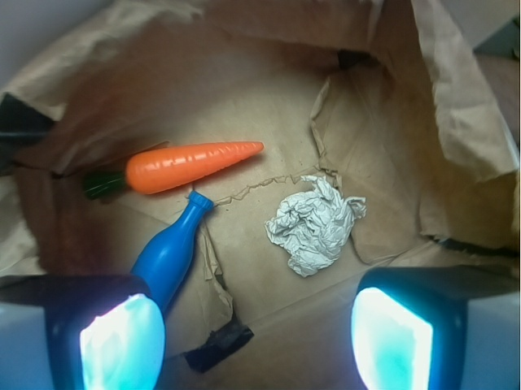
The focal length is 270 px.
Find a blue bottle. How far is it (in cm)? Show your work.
Pixel: (168, 255)
Edge pixels: (152, 238), (192, 260)
Size in pixels = sqrt((192 - 152)**2 + (260 - 238)**2) = 46 px
Actual size ~ 2.9 cm
Depth = focal length * actual size / size in pixels = 270 * 2.9 / 46 = 17.0 cm
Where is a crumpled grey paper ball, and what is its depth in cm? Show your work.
Pixel: (313, 224)
Edge pixels: (288, 262), (334, 188)
Size in pixels = sqrt((334 - 288)**2 + (262 - 188)**2) = 87 px
Actual size ~ 5.9 cm
Depth = focal length * actual size / size in pixels = 270 * 5.9 / 87 = 18.3 cm
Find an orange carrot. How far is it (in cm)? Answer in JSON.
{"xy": [191, 166], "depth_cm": 18.1}
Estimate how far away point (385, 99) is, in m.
0.197
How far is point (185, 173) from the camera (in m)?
0.182
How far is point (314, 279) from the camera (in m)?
0.199
